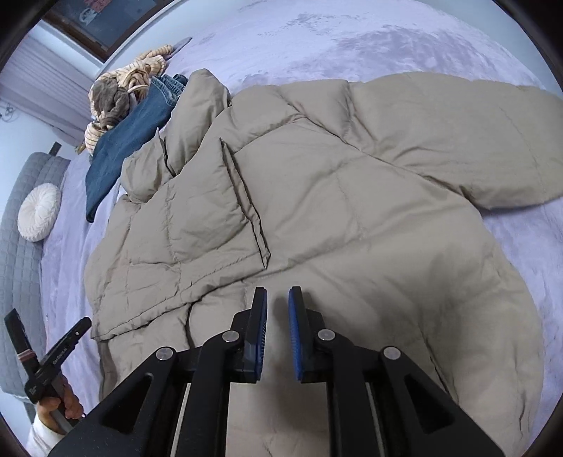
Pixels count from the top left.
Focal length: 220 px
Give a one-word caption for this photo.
Laundry
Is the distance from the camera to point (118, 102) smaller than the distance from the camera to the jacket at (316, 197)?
Nope.
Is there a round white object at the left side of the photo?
Yes, there is a round white object on the left.
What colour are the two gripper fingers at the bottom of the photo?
Black
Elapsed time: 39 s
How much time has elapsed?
39 seconds
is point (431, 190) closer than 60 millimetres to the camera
Nope.
